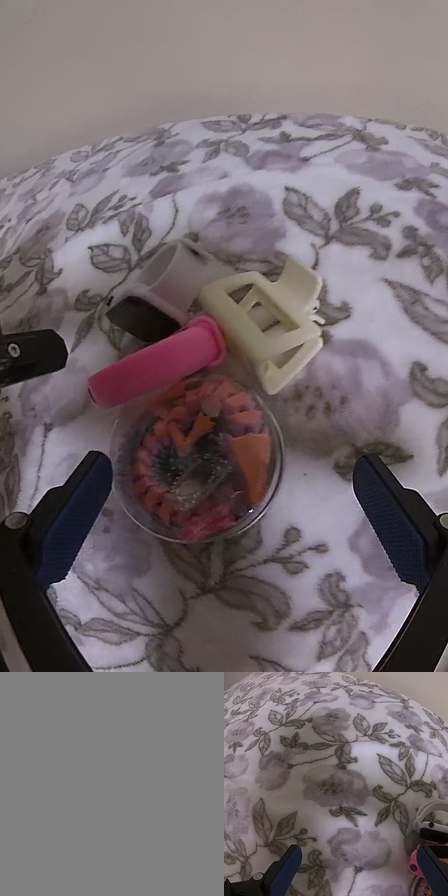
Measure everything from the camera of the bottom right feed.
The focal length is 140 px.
For this image, determine the depth of the blanket at pixel (336, 786).
Answer:
Roughly 16.1 cm from the viewpoint.
If I'm looking through this camera, how far away is point (339, 895)?
Answer:
Maybe 11.1 cm.
Point (238, 823) — depth?
Answer:
Depth: 13.9 cm.
closer to camera: point (273, 871) or point (344, 882)?
Answer:
Point (273, 871) is nearer.
Find which of point (417, 710) and point (438, 804) lies farther from the camera.
Answer:
Looks like point (417, 710).
Please report the distance between the lens and point (417, 880).
Answer:
I'd say 11.1 cm.
distance point (438, 804) and point (344, 882)
Answer:
Roughly 13.3 cm.
